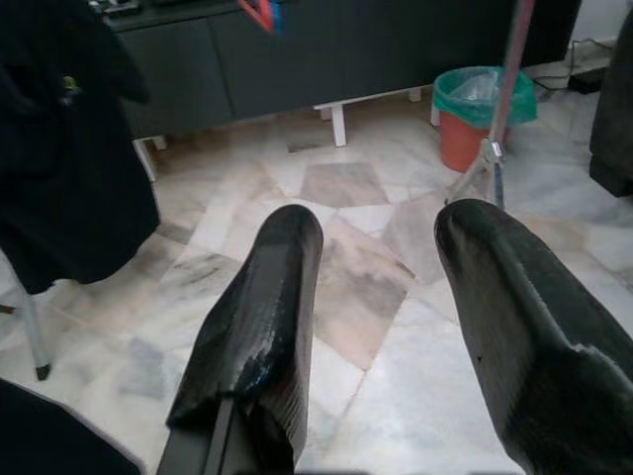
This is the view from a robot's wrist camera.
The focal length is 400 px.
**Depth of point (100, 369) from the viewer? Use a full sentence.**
Relative to the camera, point (100, 369) sits at a depth of 34.8 inches.

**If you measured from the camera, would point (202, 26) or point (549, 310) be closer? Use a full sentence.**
Of point (202, 26) and point (549, 310), nearest the camera position is point (549, 310).

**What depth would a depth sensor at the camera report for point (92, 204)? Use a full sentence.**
From the look of it, point (92, 204) is 33.1 inches from the camera.

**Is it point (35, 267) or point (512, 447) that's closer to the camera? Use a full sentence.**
Of the two, point (35, 267) and point (512, 447), the one nearest the camera is point (512, 447).

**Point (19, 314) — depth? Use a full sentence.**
Point (19, 314) is at a depth of 40.6 inches.

